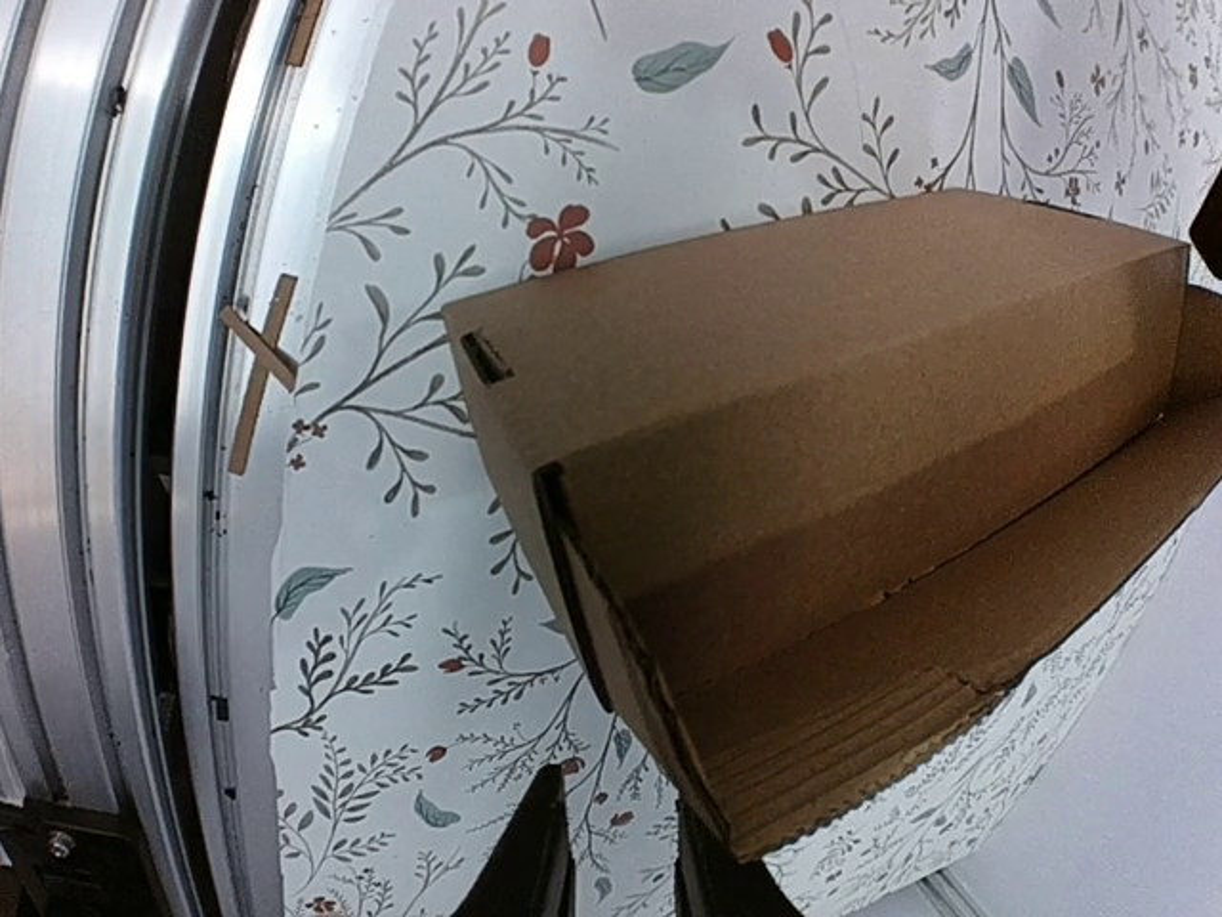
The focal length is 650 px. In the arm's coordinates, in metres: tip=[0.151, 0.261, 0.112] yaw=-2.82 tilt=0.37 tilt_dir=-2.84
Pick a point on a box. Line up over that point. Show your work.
Box: pixel (825, 467)
Spot straight below the gripper: (484, 499)
Gap right in the image ≈ 0.037 m
Gap up in the image ≈ 0.046 m
Image right, in the arm's axes = (cos(yaw), sin(yaw)) = (cos(-2.82), sin(-2.82)) = (-0.949, -0.316)
Image up, in the arm's axes = (-sin(yaw), cos(yaw)) = (0.316, -0.949)
Move = gap right × image right + gap up × image up = 0.037 × (-0.949, -0.316) + 0.046 × (0.316, -0.949) = (-0.021, -0.055) m
New position = tip + move = (0.151, 0.261) + (-0.021, -0.055) = (0.130, 0.206) m
Distance to move = √((-0.021)² + (-0.055)²) = 0.059 m
Lined up already (within 0.02 m)? 0.059 ≥ 0.02, so no
